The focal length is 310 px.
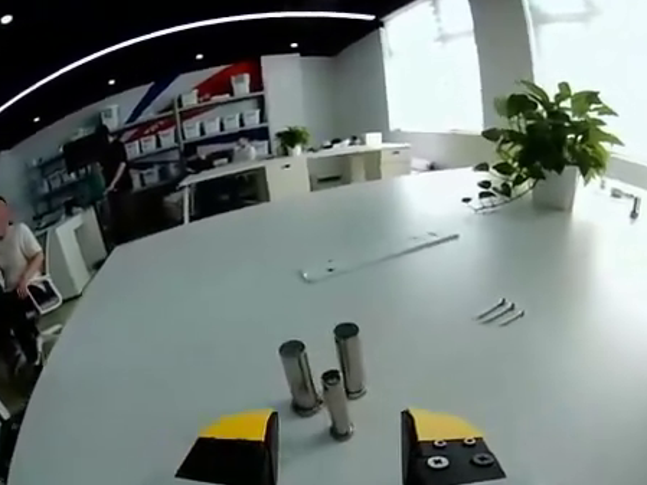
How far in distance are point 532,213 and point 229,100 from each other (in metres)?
5.323

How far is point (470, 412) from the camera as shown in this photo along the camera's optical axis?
0.629 feet

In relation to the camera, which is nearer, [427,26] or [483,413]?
[483,413]

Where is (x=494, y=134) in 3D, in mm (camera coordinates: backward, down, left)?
(-699, -307, -456)

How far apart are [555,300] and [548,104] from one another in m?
0.612

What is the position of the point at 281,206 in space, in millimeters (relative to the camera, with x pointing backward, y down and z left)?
(-921, -111, 126)

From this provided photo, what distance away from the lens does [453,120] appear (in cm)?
321.1

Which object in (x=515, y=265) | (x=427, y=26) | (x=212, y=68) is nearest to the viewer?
(x=515, y=265)

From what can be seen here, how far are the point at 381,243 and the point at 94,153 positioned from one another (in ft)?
12.829

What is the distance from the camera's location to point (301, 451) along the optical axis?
7.23 inches

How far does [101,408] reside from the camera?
0.223 meters

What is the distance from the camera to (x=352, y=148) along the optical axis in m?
3.491

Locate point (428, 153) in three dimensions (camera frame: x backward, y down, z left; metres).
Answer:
(-3.733, -1.200, -1.360)

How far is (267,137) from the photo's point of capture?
5269 mm

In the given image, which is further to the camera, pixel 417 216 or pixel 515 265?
pixel 417 216

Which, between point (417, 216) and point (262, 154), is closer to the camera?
point (417, 216)

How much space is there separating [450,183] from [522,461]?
98.1 centimetres

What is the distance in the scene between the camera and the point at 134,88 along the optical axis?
4268mm

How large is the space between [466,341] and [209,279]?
399 millimetres

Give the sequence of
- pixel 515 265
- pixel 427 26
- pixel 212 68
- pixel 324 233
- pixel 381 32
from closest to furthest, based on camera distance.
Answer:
pixel 515 265 < pixel 324 233 < pixel 427 26 < pixel 381 32 < pixel 212 68

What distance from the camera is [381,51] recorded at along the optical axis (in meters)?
4.024

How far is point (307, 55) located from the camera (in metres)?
5.155

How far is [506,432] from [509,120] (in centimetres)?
85.4
